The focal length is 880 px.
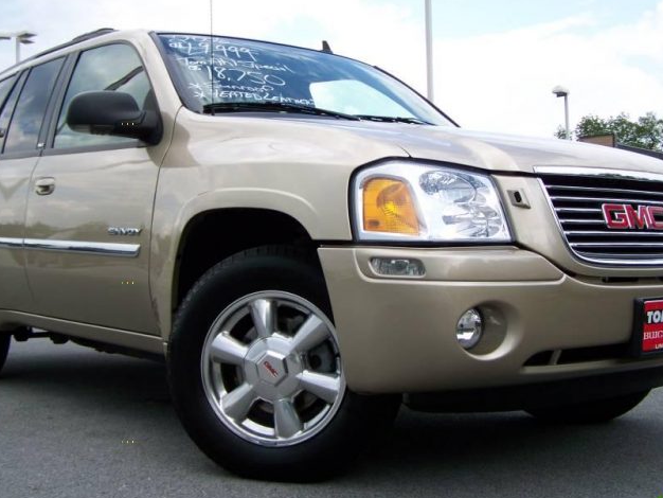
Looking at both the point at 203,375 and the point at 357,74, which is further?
the point at 357,74

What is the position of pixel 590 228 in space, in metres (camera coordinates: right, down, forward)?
(0.88, -0.07, 2.98)

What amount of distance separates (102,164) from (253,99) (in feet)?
2.48

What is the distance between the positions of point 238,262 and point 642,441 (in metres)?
1.92

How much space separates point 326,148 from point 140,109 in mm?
1057

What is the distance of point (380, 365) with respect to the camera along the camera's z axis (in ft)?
8.86

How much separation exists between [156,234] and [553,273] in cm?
158

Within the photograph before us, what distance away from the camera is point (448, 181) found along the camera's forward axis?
285 cm

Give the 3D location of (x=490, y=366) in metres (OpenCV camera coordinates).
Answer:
(0.49, 0.36, 2.74)

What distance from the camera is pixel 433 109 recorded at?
4.92 metres

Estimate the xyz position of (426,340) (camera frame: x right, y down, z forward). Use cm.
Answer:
(29, 28, 268)

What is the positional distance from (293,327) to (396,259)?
0.54 metres

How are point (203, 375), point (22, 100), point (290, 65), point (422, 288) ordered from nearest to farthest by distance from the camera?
point (422, 288), point (203, 375), point (290, 65), point (22, 100)

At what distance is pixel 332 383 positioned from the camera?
2919mm

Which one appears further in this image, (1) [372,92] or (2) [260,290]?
(1) [372,92]

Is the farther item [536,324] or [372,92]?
[372,92]

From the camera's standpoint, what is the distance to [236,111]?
368 cm

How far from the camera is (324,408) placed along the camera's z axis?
299 centimetres

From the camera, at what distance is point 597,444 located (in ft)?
12.2

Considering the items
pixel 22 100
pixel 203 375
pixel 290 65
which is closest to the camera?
pixel 203 375

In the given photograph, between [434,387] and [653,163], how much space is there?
1419mm

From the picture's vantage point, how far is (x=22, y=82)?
5.22 m

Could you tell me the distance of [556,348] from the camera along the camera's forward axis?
281cm
